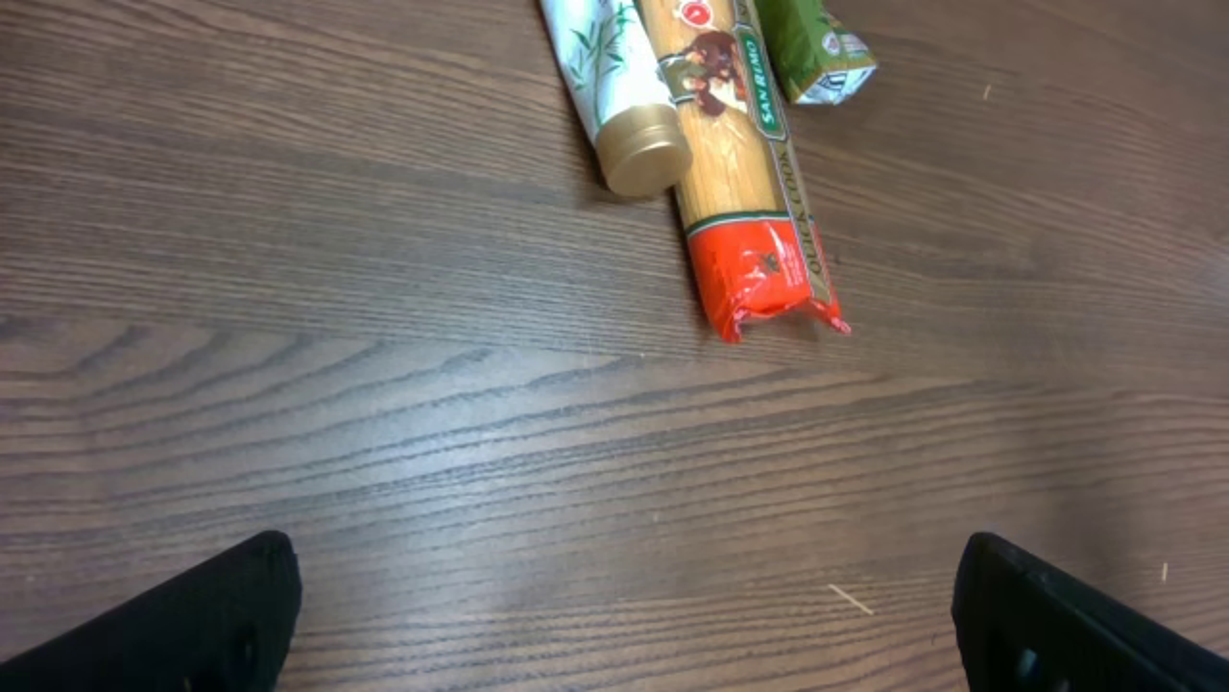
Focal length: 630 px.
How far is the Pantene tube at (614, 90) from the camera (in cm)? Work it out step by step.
Real size ≈ 4.6 cm
Edges: (577, 106), (657, 73)
Size in the image = √((657 − 577)² + (106 − 73)²) = 87 px
Depth = focal length × real size ÷ size in the image = 630 × 4.6 ÷ 87 = 33.3 cm
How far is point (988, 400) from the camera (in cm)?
42.5
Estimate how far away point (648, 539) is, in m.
0.31
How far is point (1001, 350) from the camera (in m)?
0.44
